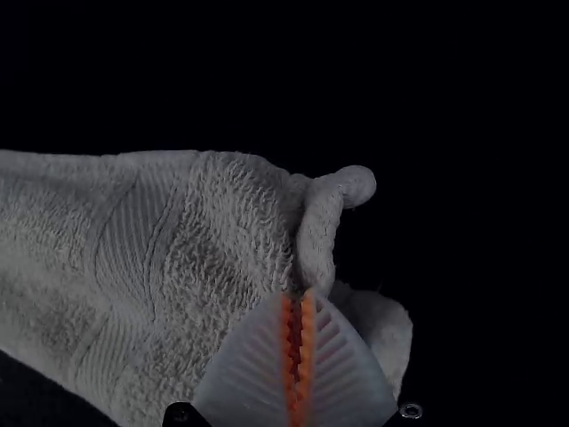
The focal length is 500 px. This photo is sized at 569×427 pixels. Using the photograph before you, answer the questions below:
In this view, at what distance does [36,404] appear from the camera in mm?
236

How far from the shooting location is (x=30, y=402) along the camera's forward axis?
237mm

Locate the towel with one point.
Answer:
(214, 241)
